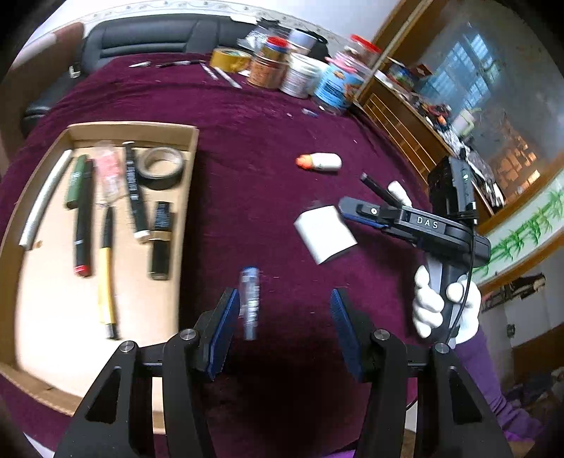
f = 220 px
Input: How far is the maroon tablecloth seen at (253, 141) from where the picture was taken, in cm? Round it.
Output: It's about 31 cm away.
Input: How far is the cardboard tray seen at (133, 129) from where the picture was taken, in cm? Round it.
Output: It's about 20 cm away.
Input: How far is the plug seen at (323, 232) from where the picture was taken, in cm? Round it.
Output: It's about 24 cm away.
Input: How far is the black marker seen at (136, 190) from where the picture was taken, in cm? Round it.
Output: It's about 18 cm away.
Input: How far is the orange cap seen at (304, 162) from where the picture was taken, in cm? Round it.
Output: It's about 31 cm away.
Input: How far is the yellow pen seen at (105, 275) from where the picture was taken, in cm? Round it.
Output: It's about 14 cm away.
